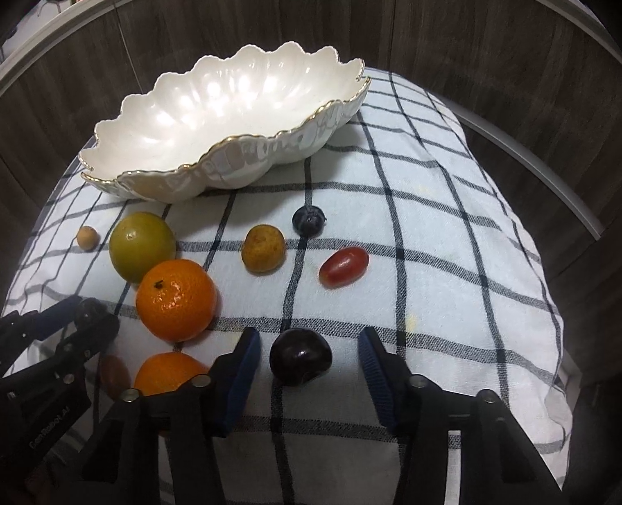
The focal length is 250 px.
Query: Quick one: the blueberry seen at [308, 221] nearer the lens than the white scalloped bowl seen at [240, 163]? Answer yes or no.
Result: No
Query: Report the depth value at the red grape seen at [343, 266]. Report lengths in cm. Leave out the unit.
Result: 13.6
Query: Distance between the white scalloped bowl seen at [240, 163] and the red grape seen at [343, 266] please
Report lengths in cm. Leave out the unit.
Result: 8.2
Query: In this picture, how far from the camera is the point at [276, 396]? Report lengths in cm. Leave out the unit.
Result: 11.0
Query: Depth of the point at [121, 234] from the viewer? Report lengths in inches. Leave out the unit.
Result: 4.8
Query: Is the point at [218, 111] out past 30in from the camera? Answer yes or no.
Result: No
